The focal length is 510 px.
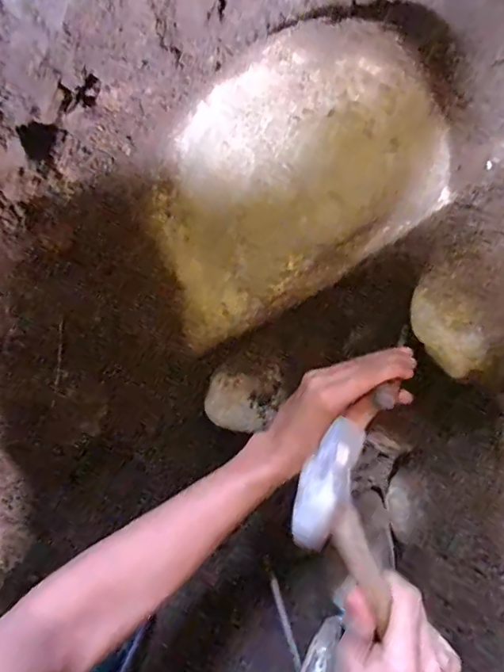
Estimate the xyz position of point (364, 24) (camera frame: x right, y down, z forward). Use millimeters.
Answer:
(94, -261, 425)

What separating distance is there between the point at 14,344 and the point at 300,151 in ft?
1.182

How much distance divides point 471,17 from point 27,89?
0.406m

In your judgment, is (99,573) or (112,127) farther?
(112,127)

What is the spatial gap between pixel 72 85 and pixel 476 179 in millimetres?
394

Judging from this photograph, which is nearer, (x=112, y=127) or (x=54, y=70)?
(x=54, y=70)

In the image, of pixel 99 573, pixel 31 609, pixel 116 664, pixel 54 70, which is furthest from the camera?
pixel 116 664

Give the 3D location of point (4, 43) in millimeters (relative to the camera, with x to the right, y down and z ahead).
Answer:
(-200, -237, 409)

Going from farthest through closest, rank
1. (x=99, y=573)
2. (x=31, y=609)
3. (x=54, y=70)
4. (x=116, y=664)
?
1. (x=116, y=664)
2. (x=54, y=70)
3. (x=99, y=573)
4. (x=31, y=609)

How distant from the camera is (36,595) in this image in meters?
0.352

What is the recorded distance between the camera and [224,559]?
23.72 inches

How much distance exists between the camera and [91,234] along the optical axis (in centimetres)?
57.1

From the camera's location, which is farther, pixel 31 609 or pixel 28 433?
pixel 28 433

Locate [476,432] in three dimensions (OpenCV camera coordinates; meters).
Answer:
(0.239, 0.103, 0.538)

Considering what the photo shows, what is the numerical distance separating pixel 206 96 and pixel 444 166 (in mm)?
227

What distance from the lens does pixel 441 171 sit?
1.407 ft

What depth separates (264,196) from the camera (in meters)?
0.446

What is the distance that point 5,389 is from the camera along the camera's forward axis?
0.540 m

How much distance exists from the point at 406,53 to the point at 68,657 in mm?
515

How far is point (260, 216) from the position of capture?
17.82 inches

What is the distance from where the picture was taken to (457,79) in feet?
1.523

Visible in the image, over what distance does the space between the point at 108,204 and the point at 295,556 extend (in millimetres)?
462

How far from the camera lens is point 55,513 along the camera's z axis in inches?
23.29
